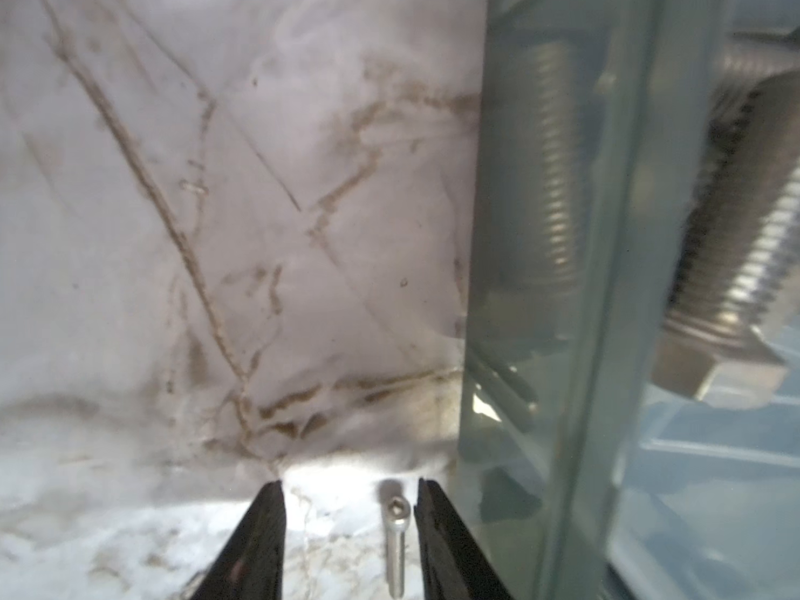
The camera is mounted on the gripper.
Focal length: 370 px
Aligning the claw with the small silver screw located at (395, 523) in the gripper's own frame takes 0.013 m right and 0.019 m down.
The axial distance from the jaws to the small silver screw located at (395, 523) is 0.009 m.
